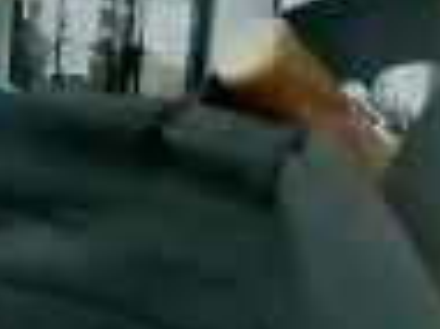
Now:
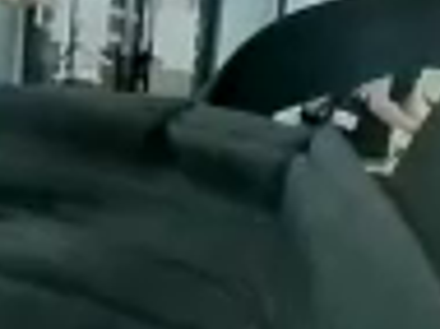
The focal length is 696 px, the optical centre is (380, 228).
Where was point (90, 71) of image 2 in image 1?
[79, 66]
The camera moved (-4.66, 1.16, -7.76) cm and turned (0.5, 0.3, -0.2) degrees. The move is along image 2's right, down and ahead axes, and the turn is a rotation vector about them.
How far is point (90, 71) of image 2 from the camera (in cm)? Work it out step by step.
Match in image 1: (79, 66)
Lens distortion: too large to triangulate
Estimated depth ≈ 386.4 cm
